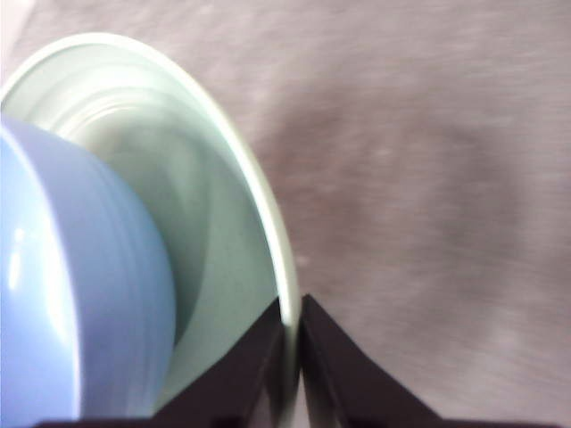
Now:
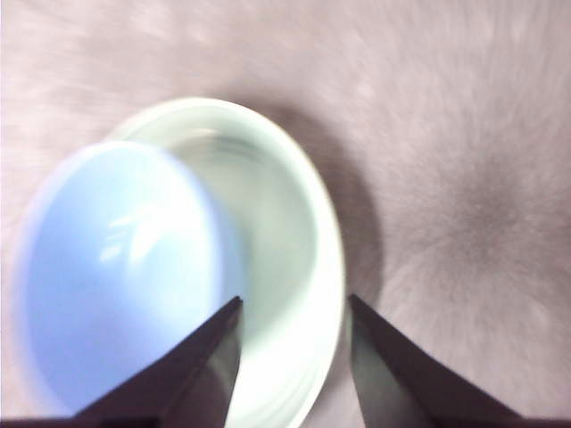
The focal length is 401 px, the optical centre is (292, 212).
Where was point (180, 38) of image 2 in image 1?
[238, 99]
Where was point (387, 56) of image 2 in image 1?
[399, 130]
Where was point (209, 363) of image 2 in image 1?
on the gripper
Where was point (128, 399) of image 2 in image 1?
on the gripper
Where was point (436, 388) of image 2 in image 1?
on the gripper
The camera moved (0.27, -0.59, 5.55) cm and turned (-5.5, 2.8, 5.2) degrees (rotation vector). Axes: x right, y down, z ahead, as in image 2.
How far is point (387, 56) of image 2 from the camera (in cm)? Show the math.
Same point in image 1: (399, 130)
Lens distortion: small
With the camera's turn undone = (399, 130) rotated by (5.5, -2.8, -5.2) degrees = (371, 81)
Parallax in y = 81 − 56 = 25 px
Pixels from centre = 81 − 212 = -131 px
Depth = (focal length × move down − pixels from centre × move ahead) ÷ parallax = (401 × (-0.59) − (-131) × 5.55) ÷ 25 = (-236.59 − (-727.05)) ÷ 25 = 490.46 ÷ 25 = 19.6 cm
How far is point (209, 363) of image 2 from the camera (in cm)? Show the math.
Same point in image 1: it moves with the camera, so can't triangulate
Depth by eye ≈ 8.8 cm
